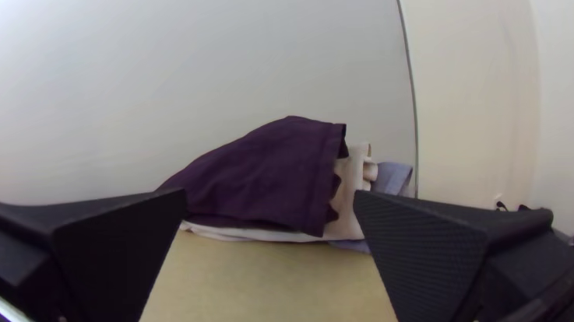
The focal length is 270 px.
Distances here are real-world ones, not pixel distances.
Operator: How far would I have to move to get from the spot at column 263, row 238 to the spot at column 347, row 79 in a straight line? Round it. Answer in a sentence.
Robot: A straight line from the spot at column 263, row 238 to the spot at column 347, row 79 would be 20 inches long.
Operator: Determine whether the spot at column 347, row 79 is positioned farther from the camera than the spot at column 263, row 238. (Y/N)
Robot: Y
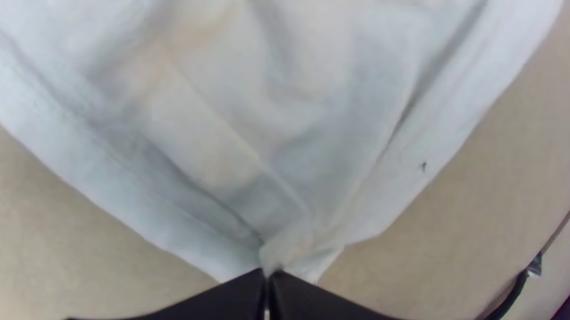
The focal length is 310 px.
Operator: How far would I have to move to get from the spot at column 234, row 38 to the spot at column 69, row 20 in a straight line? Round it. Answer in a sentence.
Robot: A straight line from the spot at column 234, row 38 to the spot at column 69, row 20 would be 2 inches long.
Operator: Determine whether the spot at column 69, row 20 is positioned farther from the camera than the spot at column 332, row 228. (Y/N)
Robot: N
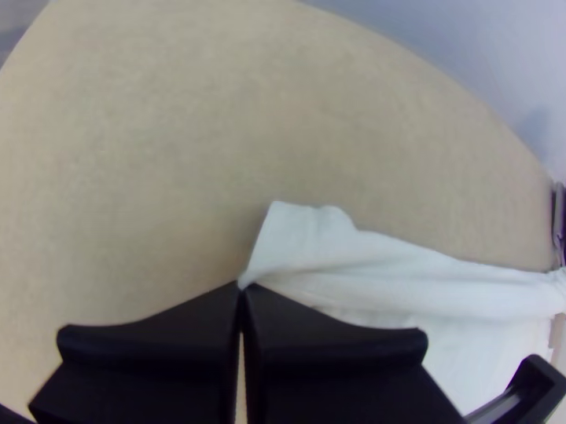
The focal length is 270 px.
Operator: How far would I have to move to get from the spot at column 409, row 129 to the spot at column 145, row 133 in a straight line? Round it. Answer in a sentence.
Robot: A straight line from the spot at column 409, row 129 to the spot at column 145, row 133 would be 8 inches long.
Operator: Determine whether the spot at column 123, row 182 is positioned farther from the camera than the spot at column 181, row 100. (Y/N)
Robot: N
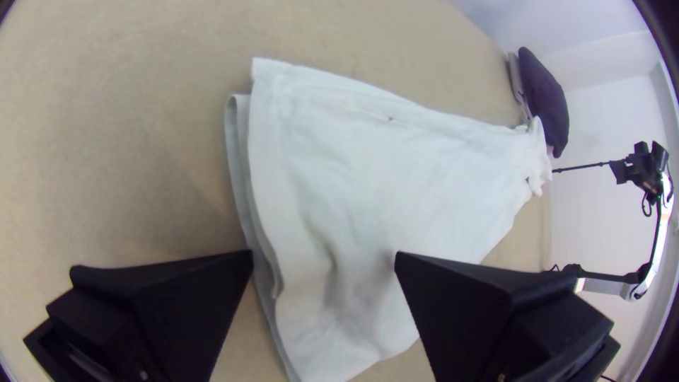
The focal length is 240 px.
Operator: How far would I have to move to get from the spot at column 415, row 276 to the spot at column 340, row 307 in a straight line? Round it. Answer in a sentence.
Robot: A straight line from the spot at column 415, row 276 to the spot at column 340, row 307 would be 2 inches long.
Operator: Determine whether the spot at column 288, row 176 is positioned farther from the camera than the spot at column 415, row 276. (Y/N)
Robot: Y
